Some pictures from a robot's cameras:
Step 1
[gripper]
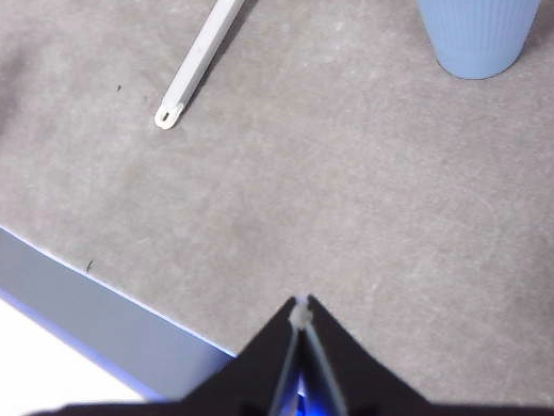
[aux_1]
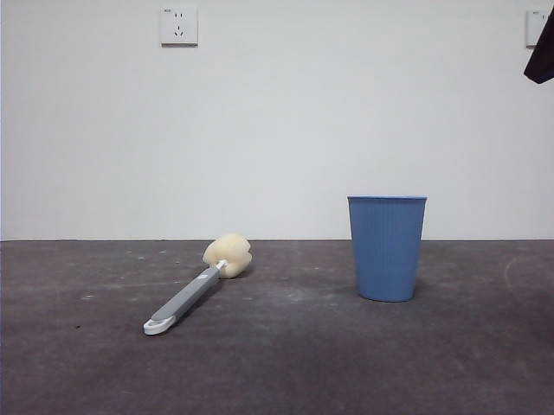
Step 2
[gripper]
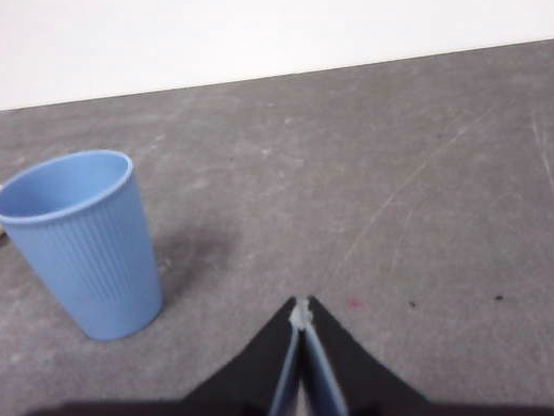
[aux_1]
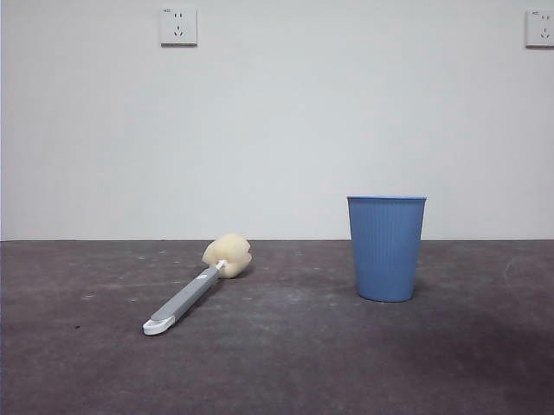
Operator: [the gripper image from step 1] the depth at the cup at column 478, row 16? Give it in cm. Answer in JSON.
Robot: {"answer_cm": 24.4}
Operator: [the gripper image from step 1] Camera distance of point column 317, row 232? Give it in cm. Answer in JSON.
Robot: {"answer_cm": 32.6}
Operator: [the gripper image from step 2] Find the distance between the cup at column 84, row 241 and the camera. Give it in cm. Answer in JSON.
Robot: {"answer_cm": 27.3}
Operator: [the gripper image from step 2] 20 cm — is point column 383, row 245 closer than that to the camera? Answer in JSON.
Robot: {"answer": false}
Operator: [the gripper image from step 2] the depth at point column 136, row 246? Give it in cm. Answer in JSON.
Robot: {"answer_cm": 30.3}
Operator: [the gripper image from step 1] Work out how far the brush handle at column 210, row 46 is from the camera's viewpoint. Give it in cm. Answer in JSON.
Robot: {"answer_cm": 39.5}
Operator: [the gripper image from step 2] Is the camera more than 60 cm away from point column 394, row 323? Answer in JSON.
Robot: {"answer": false}
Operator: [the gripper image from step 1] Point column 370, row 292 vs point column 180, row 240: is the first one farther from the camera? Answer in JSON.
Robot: {"answer": false}
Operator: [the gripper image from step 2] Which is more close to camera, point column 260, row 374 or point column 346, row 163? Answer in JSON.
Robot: {"answer": "point column 260, row 374"}
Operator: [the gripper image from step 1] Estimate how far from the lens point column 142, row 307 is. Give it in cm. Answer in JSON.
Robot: {"answer_cm": 36.5}
